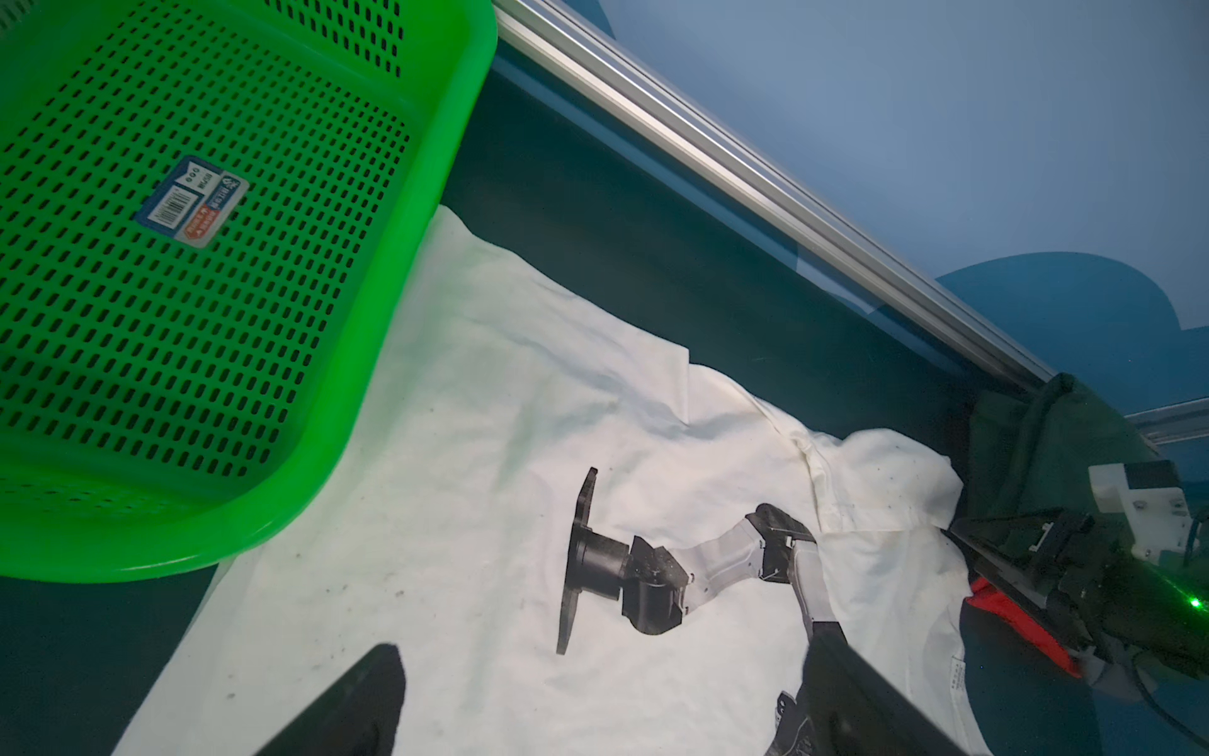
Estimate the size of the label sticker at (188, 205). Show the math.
True size ≈ 5.0 cm
Edge pixels: (167, 235), (217, 167)
Apparent size = √((217 - 167)² + (235 - 167)²) = 84 px
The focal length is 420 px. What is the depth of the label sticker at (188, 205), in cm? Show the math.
Distance from the camera = focal length × true size / apparent size = 420 × 5.0 / 84 = 25.0 cm
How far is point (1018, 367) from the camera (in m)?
0.485
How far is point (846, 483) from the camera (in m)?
0.416
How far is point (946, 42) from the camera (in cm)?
31.0
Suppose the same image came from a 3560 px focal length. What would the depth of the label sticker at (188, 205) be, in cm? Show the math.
Distance from the camera = focal length × true size / apparent size = 3560 × 5.0 / 84 = 211.9 cm
